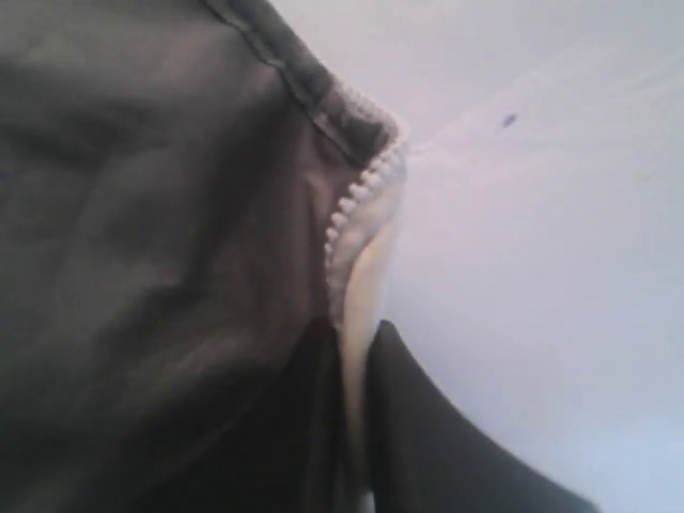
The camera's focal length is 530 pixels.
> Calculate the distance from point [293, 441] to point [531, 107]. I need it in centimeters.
about 30.1 centimeters
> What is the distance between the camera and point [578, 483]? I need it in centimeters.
about 41.6 centimeters
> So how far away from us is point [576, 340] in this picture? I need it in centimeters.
about 37.0 centimeters
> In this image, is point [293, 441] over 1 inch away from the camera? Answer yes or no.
yes
